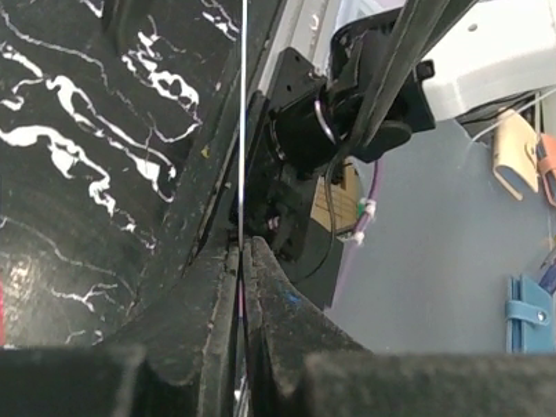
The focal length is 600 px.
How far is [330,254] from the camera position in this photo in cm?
50.9

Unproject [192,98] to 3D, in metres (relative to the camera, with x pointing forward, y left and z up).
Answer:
(0.456, 0.067, 0.085)

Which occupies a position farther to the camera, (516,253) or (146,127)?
(516,253)

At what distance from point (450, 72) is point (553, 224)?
1.848 feet

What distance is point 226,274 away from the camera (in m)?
0.111

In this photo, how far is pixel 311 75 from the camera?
55.3 cm

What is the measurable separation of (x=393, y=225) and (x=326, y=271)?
0.122 meters

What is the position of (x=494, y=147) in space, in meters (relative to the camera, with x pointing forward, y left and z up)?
(0.794, -0.284, 0.082)

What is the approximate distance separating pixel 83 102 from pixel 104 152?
0.118ft

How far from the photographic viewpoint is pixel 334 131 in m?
0.452

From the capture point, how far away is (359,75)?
0.412 metres

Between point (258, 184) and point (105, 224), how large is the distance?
137 millimetres

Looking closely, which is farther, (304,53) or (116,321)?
(304,53)

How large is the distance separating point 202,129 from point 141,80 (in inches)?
2.32

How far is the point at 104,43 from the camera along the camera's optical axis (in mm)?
411

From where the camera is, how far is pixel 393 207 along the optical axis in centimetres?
60.1

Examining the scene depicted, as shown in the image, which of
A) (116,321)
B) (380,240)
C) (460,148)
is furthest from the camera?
(460,148)

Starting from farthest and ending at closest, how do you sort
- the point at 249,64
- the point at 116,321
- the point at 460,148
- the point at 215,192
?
the point at 460,148 → the point at 249,64 → the point at 215,192 → the point at 116,321

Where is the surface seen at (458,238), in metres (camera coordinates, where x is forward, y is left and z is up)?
(0.670, -0.198, -0.032)

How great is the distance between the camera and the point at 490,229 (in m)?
0.728

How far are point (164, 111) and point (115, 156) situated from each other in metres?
0.061

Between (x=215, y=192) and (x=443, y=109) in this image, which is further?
(x=215, y=192)

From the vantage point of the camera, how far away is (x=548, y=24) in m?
0.371
